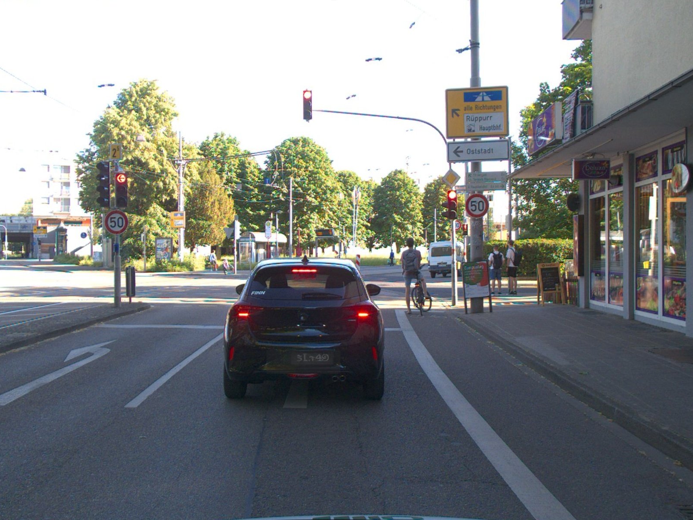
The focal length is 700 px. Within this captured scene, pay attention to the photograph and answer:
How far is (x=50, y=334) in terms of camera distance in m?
11.9

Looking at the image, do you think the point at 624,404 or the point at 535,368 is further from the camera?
the point at 535,368

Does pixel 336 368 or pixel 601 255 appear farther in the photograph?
pixel 601 255

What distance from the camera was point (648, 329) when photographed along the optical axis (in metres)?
12.2

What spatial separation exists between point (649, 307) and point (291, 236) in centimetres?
6407

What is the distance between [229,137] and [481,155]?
61894mm

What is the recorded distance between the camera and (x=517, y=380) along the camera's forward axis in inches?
335

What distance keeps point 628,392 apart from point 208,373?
4.88 metres

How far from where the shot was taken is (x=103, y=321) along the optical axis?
14638 millimetres

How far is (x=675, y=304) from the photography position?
12.1 metres

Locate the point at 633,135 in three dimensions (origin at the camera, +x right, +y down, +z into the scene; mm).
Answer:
(4861, -2013, 11956)

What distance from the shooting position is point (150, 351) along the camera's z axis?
1078cm

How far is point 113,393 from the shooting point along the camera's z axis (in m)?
7.48

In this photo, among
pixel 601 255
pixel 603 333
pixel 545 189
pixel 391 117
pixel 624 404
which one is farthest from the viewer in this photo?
pixel 545 189

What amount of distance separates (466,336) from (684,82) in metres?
6.07

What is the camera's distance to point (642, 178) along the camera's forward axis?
44.7 ft

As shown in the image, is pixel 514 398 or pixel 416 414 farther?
pixel 514 398

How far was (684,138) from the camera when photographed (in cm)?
1165

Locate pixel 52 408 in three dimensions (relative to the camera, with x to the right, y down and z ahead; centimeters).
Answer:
(-281, 135, 662)

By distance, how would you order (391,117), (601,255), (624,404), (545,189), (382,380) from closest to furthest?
(624,404) → (382,380) → (601,255) → (391,117) → (545,189)

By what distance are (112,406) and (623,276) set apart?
1125 cm

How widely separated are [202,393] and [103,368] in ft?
6.93

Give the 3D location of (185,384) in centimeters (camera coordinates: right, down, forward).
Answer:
(-188, 137, 808)
